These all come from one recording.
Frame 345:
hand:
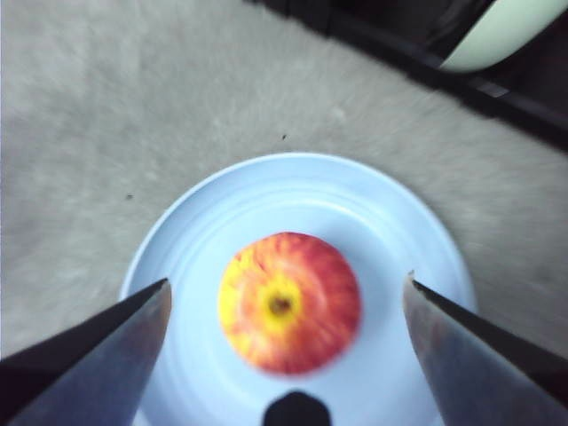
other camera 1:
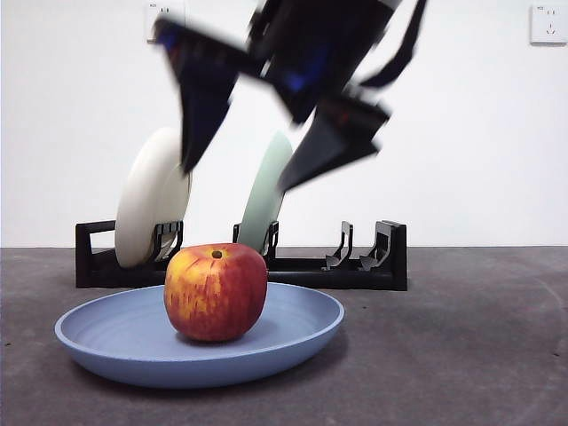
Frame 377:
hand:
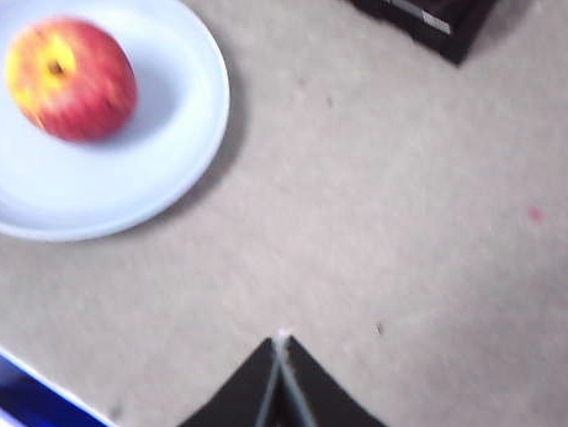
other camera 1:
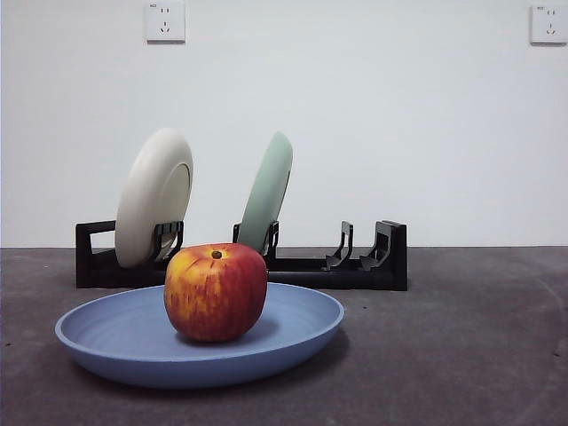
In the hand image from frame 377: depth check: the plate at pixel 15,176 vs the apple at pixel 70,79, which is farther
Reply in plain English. That would be the plate.
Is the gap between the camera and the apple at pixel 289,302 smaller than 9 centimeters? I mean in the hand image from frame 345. no
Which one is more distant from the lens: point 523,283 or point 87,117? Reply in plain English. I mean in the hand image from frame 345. point 87,117
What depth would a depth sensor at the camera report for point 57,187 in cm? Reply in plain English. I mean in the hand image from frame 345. 30.6 centimeters from the camera.
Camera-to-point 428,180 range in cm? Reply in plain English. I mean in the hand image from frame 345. That's 27.1 centimeters.
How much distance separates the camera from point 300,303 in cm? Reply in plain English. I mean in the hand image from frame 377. Its depth is about 34.5 centimeters.
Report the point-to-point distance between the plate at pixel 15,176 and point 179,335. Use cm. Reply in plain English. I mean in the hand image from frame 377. Best guess: 15.1 centimeters.
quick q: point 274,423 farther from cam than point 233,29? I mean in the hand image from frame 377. no
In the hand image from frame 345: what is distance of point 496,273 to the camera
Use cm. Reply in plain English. 24.3 centimeters.
